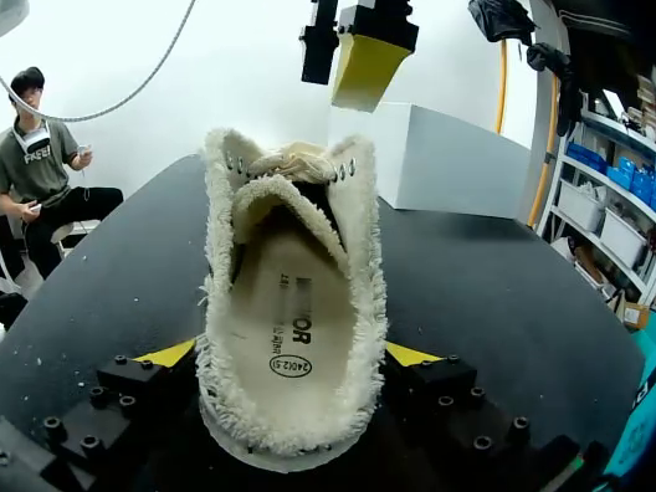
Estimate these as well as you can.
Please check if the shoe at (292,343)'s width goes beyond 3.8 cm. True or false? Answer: True
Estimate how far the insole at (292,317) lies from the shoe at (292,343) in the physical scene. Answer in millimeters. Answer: 16 mm
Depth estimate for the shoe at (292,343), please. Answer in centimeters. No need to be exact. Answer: 11 cm
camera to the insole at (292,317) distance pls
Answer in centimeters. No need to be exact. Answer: 12 cm
